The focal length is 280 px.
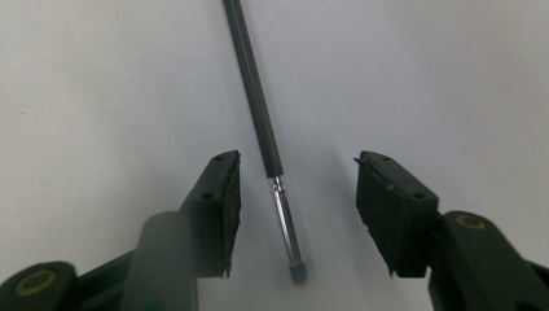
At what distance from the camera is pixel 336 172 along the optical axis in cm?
13.1

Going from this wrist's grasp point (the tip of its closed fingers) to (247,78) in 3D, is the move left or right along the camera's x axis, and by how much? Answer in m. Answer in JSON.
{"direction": "left", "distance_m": 0.020}

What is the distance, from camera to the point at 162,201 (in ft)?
0.43

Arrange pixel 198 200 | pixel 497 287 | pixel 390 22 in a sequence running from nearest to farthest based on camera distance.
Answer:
pixel 497 287 → pixel 198 200 → pixel 390 22

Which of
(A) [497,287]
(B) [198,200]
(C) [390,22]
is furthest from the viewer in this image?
(C) [390,22]

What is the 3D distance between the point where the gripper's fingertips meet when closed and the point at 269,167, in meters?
0.02

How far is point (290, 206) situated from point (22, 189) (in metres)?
0.13

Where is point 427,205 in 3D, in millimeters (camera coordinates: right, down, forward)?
(37, 12, 67)

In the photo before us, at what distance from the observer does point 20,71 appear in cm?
12.9

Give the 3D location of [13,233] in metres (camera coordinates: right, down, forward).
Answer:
(-0.124, 0.037, 0.133)

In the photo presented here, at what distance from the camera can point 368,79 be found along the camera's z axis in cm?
12.7

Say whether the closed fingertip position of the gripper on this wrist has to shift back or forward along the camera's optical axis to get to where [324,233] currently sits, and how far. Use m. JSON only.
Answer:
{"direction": "forward", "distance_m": 0.020}

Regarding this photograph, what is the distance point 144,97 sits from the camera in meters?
0.13

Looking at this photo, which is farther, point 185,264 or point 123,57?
point 123,57

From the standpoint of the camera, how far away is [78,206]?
13.2 centimetres

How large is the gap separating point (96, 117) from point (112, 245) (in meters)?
0.06

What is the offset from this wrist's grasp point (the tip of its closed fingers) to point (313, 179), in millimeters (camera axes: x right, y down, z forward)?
(10, 5, 18)

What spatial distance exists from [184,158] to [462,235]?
0.359 feet

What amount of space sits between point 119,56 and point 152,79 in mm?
18

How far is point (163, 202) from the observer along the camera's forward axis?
0.432 ft

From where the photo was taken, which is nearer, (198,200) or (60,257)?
(198,200)

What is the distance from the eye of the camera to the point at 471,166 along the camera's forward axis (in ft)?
0.42

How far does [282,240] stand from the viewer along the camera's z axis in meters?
0.13

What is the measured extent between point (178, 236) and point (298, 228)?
0.08m

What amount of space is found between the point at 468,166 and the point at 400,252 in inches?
3.30

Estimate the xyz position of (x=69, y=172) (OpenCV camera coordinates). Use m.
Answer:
(-0.096, 0.008, 0.131)

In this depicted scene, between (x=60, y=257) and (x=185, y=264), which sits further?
(x=60, y=257)
